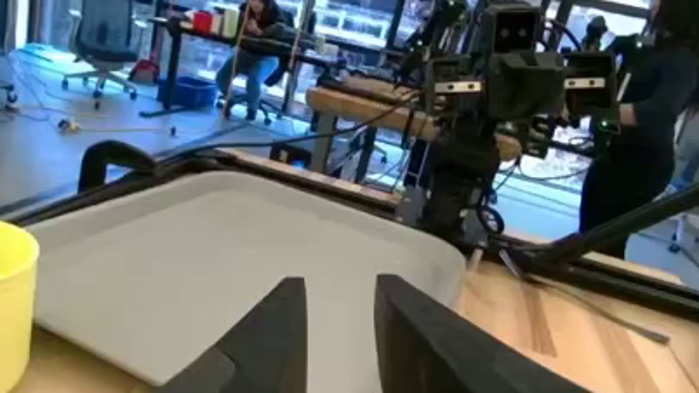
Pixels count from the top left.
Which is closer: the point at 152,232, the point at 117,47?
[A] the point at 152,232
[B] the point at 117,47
[A]
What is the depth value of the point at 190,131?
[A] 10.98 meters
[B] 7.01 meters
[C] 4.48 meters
[C]
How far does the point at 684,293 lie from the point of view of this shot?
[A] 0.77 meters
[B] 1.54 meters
[A]
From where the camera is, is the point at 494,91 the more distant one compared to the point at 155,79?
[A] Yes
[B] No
[B]
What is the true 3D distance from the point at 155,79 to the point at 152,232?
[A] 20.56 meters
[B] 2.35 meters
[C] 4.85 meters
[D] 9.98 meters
[C]
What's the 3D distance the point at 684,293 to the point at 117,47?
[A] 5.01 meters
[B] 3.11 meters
[A]
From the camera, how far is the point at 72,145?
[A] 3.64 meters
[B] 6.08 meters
[A]
